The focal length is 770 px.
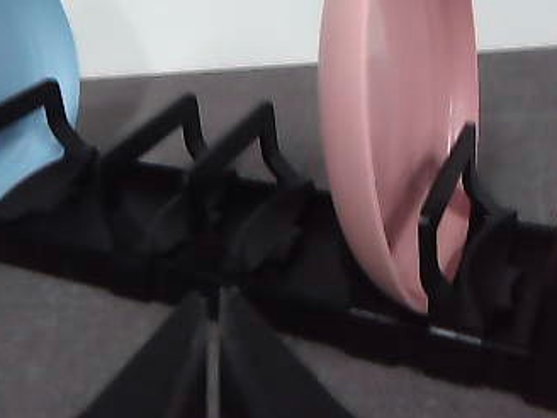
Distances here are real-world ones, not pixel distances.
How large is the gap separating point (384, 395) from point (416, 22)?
0.190 metres

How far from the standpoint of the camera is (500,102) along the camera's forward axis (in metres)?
0.626

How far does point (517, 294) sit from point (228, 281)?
0.141 meters

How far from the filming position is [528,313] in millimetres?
384

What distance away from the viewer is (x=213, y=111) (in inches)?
25.49

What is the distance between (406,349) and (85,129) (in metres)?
0.361

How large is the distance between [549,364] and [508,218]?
0.350 feet

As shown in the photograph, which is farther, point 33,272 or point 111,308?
point 33,272

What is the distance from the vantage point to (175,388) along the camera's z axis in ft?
0.308

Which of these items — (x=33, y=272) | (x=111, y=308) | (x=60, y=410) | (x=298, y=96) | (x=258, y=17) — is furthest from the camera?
(x=258, y=17)

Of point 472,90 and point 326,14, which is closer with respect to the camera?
point 326,14

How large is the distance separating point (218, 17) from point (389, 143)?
380 millimetres

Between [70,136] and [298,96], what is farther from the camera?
[298,96]

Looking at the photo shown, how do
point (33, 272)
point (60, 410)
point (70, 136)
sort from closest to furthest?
point (60, 410) < point (33, 272) < point (70, 136)

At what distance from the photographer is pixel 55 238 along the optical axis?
42.7 cm

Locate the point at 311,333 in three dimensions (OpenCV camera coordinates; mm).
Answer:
(15, 59, 379)

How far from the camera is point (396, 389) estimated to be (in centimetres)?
35.1

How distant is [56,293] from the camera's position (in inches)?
16.62

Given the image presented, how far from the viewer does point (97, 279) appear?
0.422 metres

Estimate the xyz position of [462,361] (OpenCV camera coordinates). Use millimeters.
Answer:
(79, 65, 349)

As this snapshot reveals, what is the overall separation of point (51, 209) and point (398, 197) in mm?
223

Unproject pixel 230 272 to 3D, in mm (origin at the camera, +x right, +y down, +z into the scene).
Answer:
(-24, 32, 390)

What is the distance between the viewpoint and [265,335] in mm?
111
